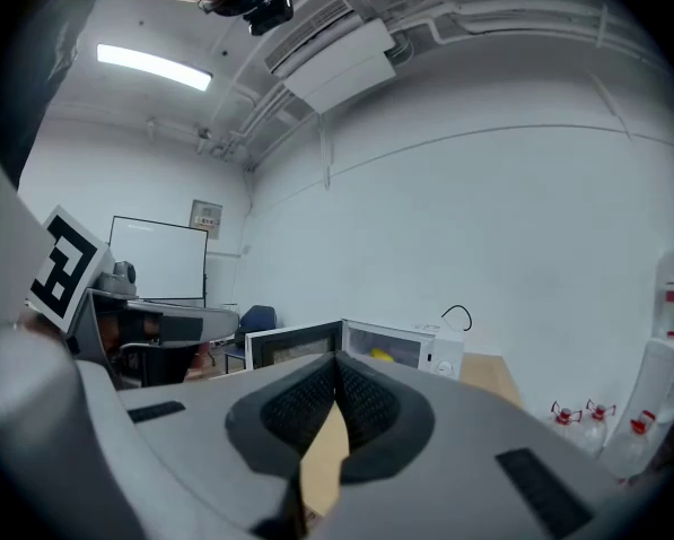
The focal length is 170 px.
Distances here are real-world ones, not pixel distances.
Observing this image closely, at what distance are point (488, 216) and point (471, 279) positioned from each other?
35.8 cm

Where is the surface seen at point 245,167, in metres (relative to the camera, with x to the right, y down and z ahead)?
(-1.465, -1.627, 2.285)

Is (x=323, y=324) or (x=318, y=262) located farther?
(x=318, y=262)

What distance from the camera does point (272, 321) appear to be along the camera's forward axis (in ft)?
5.105

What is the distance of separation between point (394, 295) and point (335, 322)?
58.7cm

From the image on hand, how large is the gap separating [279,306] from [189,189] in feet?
6.607

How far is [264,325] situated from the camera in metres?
1.505

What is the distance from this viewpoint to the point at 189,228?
157.4 cm

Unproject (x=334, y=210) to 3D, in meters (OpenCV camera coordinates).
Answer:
(-0.019, -0.491, 1.364)

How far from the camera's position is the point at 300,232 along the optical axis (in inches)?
63.33

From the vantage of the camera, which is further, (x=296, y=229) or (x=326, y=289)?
(x=296, y=229)

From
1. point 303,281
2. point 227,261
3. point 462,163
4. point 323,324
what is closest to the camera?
point 323,324

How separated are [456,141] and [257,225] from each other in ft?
7.639

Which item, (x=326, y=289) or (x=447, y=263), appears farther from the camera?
(x=326, y=289)

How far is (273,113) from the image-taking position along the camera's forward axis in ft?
4.778

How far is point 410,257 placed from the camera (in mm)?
984

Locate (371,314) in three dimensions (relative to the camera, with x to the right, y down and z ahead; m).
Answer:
(0.236, 0.303, 1.120)

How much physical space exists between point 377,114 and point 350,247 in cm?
120.8

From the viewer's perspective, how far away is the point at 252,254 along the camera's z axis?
2.228 m

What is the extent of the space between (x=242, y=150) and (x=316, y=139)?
1.252 meters

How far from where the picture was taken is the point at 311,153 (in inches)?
63.61

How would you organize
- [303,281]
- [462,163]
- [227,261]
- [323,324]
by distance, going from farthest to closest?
[227,261], [303,281], [462,163], [323,324]

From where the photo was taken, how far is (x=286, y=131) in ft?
5.990
